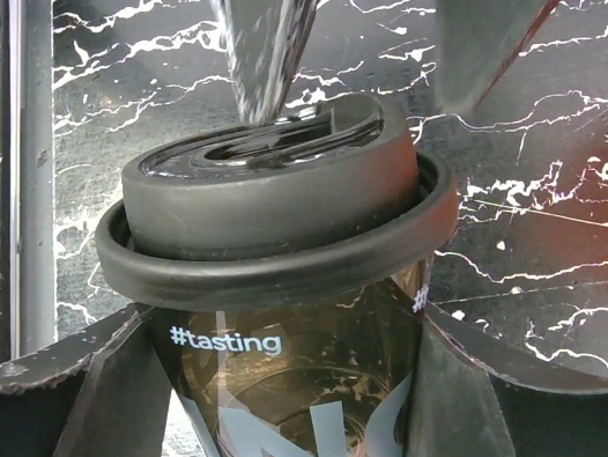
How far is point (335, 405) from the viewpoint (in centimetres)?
10.1

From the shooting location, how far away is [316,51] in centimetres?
31.0

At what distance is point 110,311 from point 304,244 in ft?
0.822

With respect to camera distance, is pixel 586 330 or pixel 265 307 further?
pixel 586 330

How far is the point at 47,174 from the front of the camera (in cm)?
32.0

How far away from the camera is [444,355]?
0.088 meters

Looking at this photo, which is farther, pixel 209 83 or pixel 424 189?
pixel 209 83

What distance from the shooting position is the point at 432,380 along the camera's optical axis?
0.096 meters

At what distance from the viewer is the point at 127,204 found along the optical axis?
0.311ft

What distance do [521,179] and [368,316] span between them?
0.222m

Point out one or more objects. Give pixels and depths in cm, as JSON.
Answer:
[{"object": "small black disposable coffee cup", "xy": [259, 443], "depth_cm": 10.6}]

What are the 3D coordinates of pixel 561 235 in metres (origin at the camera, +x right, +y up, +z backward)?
(0.149, -0.004, -0.267)

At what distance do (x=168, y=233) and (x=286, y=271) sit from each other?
2.6cm

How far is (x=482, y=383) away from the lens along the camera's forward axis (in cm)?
7.2

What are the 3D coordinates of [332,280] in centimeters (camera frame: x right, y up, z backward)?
(0.5, -0.9, -7.9)

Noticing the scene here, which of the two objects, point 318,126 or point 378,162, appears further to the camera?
point 318,126

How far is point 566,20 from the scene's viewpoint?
0.292 metres

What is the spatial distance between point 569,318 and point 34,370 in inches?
10.59
